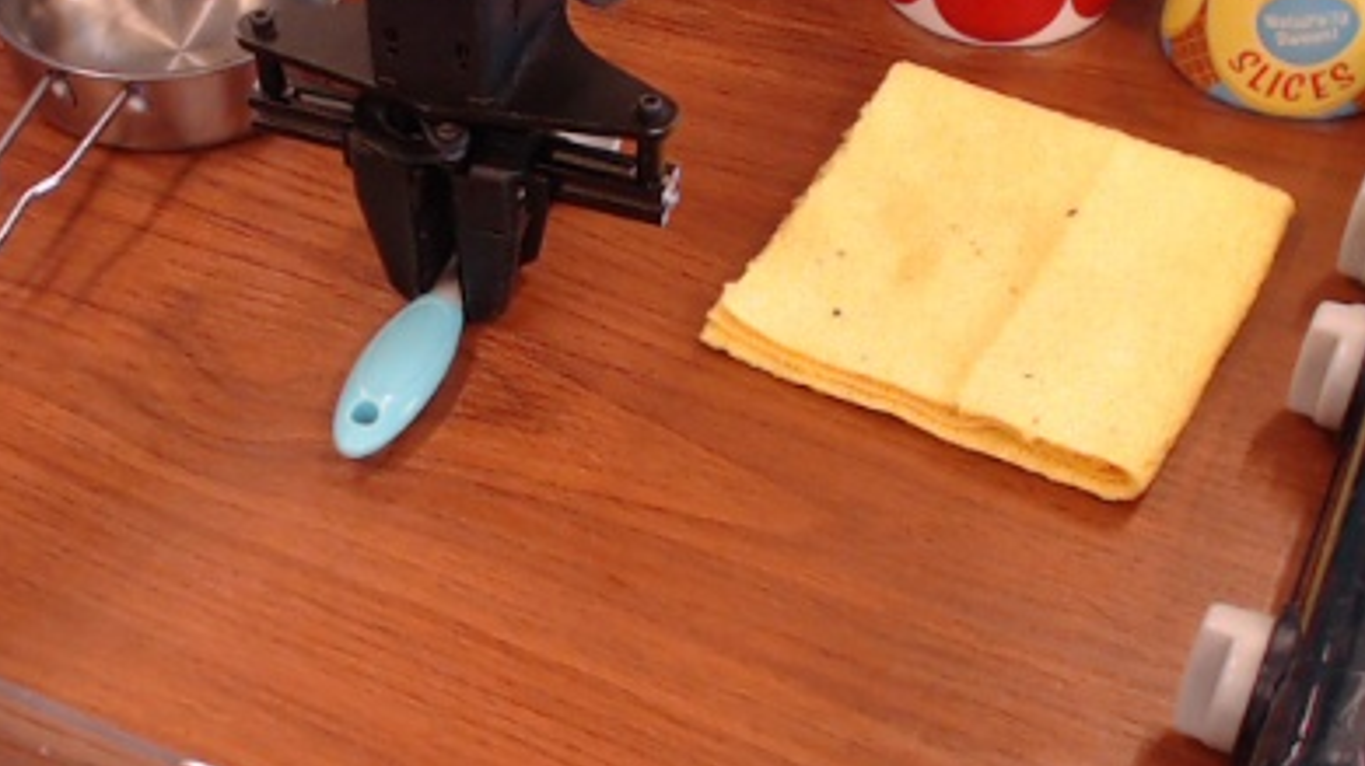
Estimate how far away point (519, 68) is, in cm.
46.1
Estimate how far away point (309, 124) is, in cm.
48.4
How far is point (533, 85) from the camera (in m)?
0.457
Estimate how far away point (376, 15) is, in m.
0.444
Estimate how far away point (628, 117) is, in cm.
44.9
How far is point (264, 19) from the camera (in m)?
0.476
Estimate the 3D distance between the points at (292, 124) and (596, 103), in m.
0.077
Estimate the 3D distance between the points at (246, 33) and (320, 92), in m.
0.023
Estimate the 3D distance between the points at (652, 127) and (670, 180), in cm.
2.0
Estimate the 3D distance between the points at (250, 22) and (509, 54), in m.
0.064
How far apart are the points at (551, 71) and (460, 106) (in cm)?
2.2
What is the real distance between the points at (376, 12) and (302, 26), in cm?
3.6
